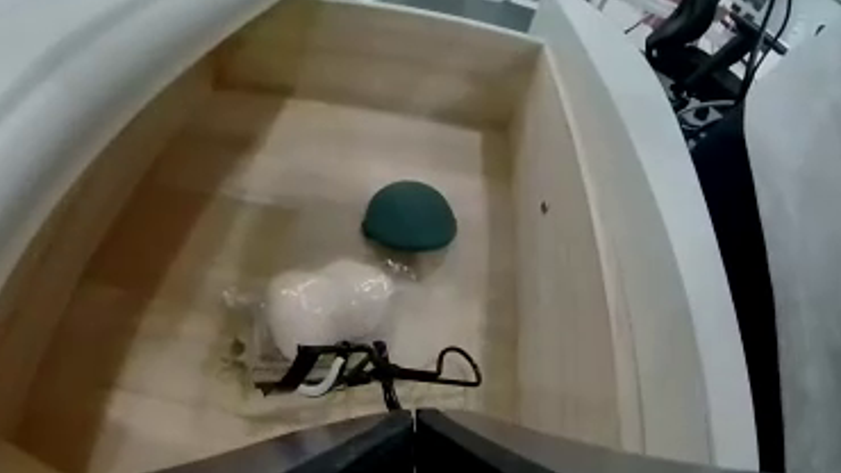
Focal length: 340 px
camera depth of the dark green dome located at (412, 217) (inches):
8.1
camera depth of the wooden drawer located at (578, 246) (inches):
5.6
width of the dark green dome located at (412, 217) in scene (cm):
5.7
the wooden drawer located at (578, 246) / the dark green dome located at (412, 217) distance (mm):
99
